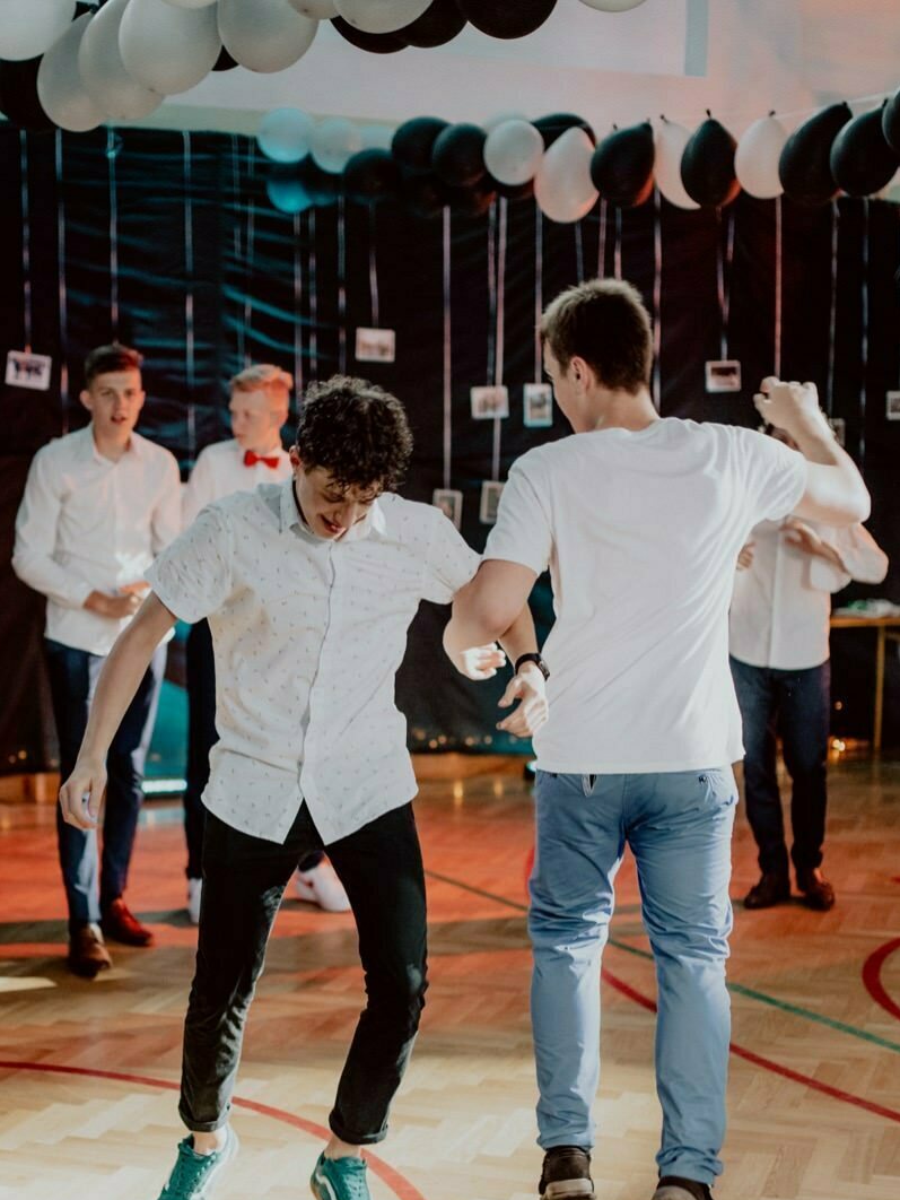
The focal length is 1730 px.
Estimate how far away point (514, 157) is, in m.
6.883
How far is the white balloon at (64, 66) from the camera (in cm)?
514.1
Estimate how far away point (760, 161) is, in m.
6.539
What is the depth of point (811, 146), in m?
6.250
